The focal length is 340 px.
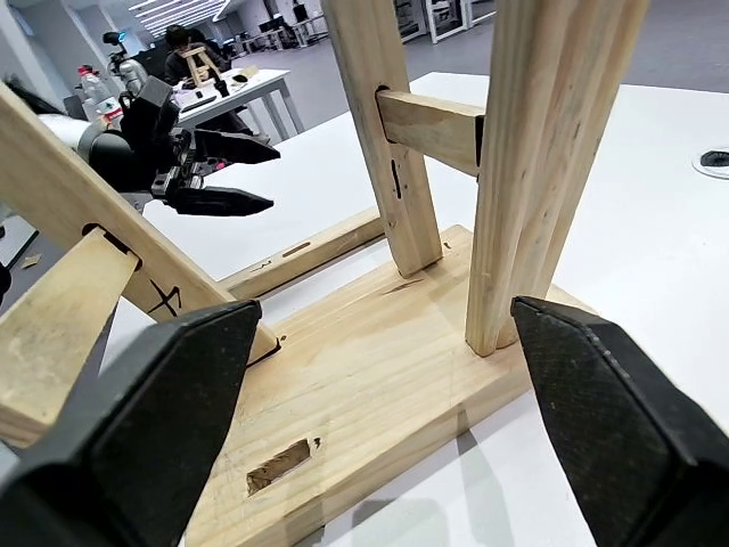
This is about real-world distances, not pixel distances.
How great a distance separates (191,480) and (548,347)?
0.270ft

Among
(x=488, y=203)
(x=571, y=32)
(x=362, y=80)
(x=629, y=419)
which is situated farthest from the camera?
(x=362, y=80)

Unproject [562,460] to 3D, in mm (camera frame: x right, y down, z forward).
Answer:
(41, 38, 77)

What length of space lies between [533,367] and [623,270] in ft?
0.705

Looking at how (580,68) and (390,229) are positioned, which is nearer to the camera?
(580,68)

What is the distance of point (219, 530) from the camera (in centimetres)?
16.8

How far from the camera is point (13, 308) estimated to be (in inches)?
4.97

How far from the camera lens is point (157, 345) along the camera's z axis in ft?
0.211

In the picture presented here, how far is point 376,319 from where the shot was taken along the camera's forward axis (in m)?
0.247

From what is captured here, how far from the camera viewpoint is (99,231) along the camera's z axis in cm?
18.0

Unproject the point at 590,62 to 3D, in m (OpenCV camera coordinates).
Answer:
(0.060, -0.064, 0.096)

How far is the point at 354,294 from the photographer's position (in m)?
0.275

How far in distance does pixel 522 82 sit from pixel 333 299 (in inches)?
8.13

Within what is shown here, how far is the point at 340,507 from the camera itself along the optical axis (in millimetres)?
181

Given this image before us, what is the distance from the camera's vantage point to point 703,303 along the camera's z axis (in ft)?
0.701

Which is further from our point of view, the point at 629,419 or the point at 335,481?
the point at 335,481

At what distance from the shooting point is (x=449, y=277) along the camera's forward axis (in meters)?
0.257

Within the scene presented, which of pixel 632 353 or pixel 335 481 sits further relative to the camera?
pixel 335 481

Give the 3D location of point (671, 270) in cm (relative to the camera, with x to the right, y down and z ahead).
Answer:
(20.4, -1.3, 23.8)

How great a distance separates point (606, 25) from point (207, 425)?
14.0 cm

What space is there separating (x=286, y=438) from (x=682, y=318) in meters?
0.248

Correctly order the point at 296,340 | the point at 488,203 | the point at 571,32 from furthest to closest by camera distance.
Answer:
the point at 296,340, the point at 488,203, the point at 571,32

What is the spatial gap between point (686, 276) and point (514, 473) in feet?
0.593
